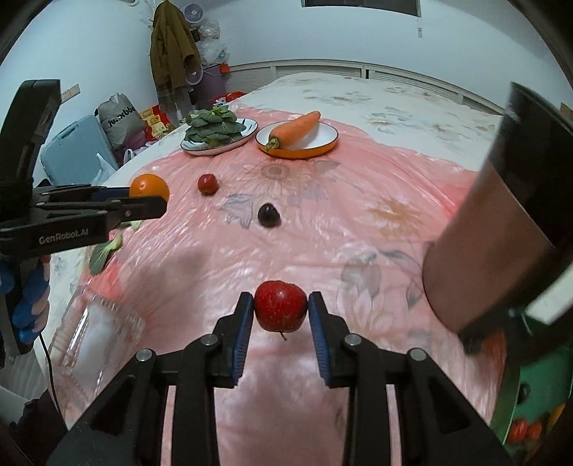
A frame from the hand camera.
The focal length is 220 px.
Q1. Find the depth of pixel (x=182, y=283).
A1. 23.1 centimeters

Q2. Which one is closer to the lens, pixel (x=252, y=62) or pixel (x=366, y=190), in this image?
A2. pixel (x=366, y=190)

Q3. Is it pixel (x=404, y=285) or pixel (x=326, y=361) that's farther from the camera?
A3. pixel (x=404, y=285)

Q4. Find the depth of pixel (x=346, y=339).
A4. 7.6 centimeters

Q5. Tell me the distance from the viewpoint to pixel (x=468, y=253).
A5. 14.2 centimeters

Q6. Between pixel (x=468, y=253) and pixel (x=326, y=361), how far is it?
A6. 17.0 centimeters

